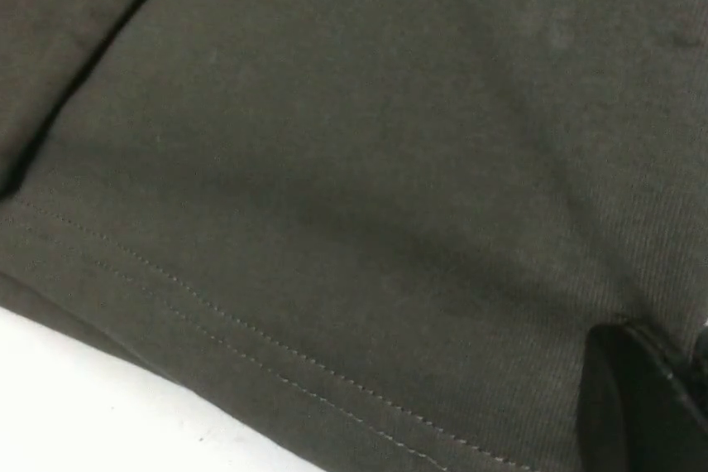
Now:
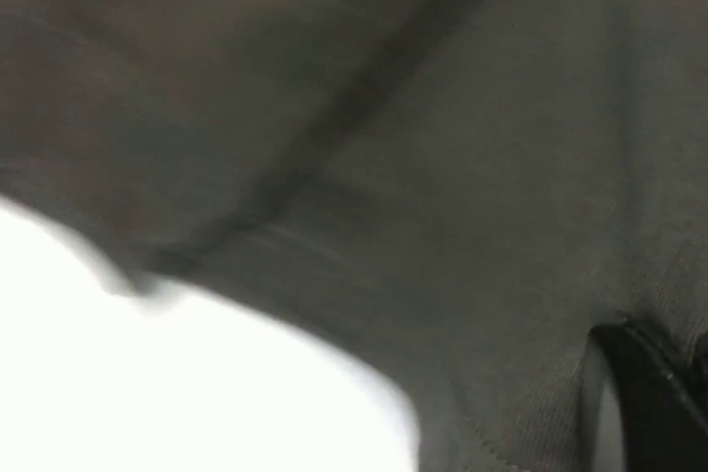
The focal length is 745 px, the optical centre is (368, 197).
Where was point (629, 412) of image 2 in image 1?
on the gripper
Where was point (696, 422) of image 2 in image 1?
on the gripper
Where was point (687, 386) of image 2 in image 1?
on the gripper
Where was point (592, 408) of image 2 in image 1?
on the gripper
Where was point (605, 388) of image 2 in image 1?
on the gripper
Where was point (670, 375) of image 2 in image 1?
on the gripper
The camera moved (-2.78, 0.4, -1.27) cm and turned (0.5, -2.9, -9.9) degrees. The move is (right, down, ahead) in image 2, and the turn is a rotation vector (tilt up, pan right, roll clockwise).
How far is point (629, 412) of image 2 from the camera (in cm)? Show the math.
Match in image 1: it moves with the camera, so can't triangulate
Depth ~ 9.3 cm
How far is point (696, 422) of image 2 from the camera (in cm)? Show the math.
Match in image 1: it moves with the camera, so can't triangulate
Depth ~ 9.0 cm
